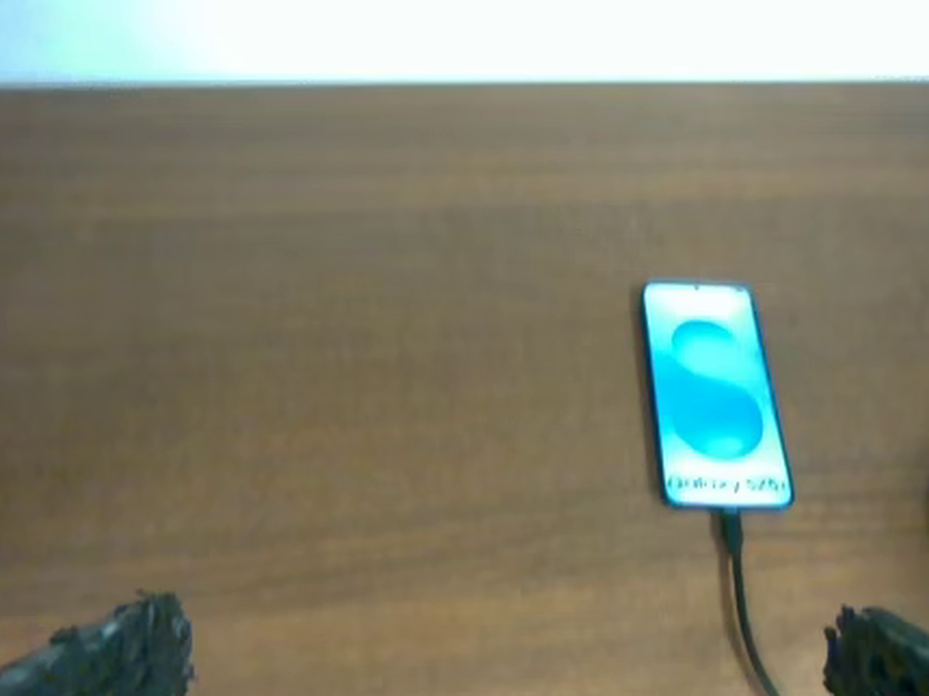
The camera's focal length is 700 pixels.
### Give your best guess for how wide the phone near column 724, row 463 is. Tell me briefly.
The real width of the phone near column 724, row 463 is roughly 3.0 inches.

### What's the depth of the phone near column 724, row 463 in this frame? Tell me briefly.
The estimated depth of the phone near column 724, row 463 from the camera is 15.9 inches.

